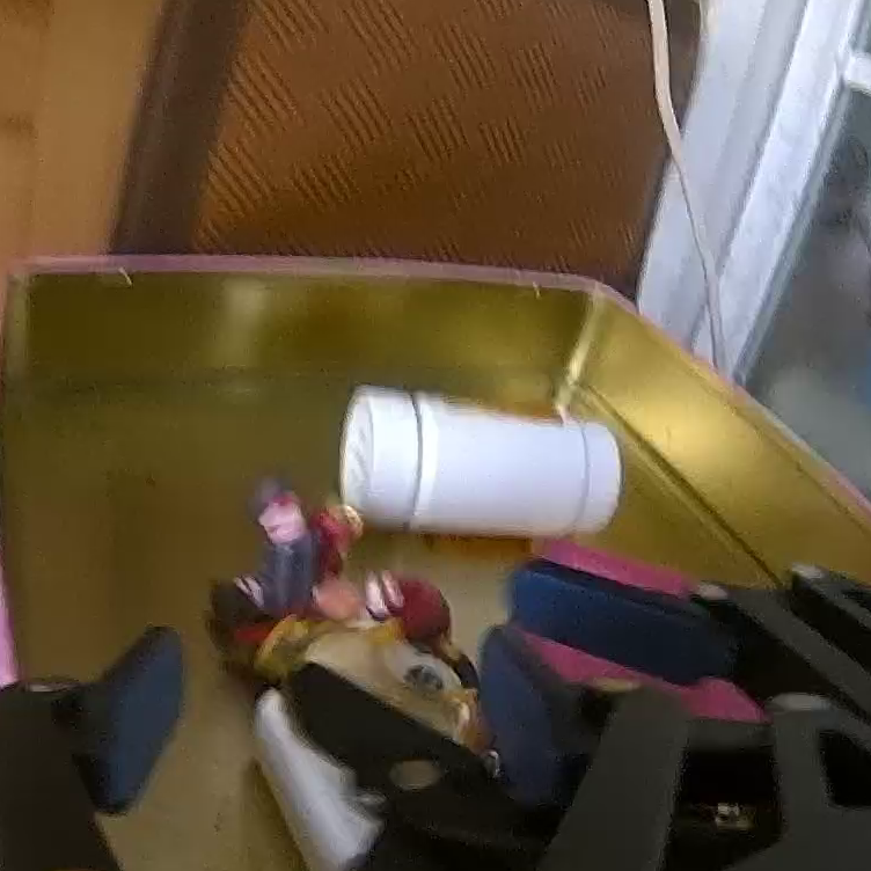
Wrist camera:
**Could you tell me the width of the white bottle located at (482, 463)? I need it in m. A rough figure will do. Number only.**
0.05

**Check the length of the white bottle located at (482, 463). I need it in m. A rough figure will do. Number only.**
0.11

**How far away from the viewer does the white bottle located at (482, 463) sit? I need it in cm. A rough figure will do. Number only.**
32

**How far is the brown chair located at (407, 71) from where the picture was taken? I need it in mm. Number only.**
378

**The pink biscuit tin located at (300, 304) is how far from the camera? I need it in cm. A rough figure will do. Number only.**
39

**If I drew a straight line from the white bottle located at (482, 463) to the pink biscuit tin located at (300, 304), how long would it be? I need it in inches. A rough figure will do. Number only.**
5

